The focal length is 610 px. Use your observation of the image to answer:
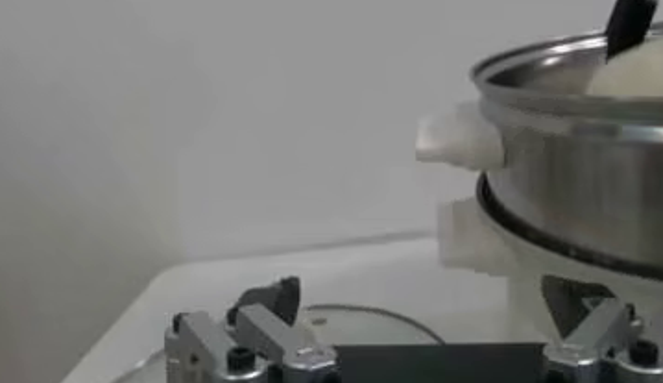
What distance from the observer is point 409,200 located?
0.686 metres

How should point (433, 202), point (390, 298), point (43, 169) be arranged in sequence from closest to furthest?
point (390, 298)
point (433, 202)
point (43, 169)

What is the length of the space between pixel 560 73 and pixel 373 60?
259 mm

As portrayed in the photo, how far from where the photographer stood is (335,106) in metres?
0.663

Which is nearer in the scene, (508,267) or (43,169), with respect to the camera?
(508,267)

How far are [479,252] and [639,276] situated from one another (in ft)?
0.327

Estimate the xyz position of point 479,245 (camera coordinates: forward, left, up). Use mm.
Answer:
(326, -80, -29)

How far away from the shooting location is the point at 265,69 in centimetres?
66.2

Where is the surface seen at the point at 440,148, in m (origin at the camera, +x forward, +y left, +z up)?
(0.309, -0.057, 0.022)

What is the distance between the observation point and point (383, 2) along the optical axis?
618 millimetres

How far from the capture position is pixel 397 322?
0.525 m

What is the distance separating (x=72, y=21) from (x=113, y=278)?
0.307 metres

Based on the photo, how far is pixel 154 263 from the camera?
0.760 meters

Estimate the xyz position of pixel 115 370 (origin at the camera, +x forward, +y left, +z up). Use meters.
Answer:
(0.533, 0.177, -0.147)

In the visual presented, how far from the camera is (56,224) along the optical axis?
76.5 centimetres

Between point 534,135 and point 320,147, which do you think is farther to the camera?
point 320,147

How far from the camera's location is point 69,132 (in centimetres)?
72.2

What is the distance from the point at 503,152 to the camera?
29.6cm

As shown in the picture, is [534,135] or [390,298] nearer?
[534,135]

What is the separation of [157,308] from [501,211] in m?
0.414

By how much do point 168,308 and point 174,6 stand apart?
12.28 inches

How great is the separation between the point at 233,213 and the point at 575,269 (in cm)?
51.2

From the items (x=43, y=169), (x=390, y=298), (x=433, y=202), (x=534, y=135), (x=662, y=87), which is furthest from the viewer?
(x=43, y=169)
